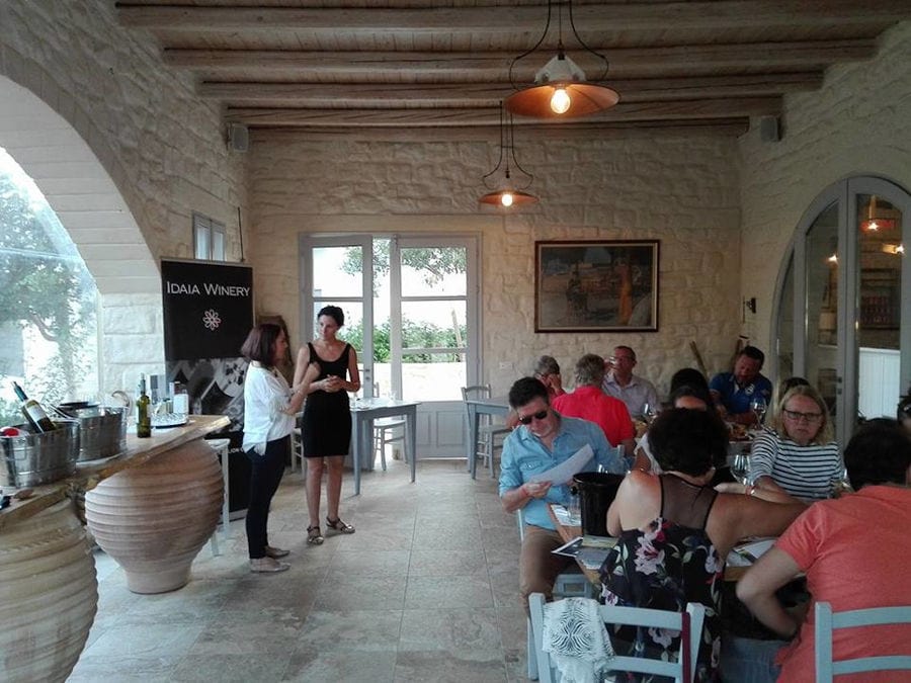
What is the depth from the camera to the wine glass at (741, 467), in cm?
329.2
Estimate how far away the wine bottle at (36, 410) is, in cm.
232.8
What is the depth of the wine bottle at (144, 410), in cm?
322.9
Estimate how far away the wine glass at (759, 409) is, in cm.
478.5
